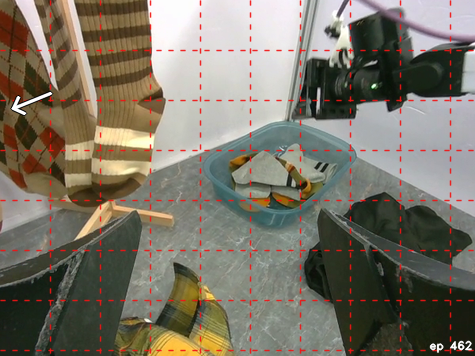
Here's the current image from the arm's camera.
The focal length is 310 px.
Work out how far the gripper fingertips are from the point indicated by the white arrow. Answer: Roughly 36.2 cm
